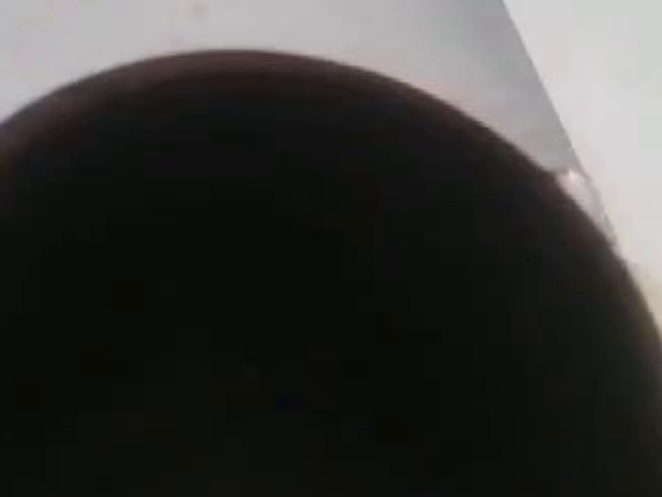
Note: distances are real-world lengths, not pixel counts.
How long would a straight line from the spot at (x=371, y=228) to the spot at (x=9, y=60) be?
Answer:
52.6 cm.
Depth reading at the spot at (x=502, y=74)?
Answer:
71.2 cm.
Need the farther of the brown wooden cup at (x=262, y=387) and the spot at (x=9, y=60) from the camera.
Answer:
The spot at (x=9, y=60).
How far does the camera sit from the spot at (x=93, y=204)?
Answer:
10.1 cm.
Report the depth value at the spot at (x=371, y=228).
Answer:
11.0 cm.
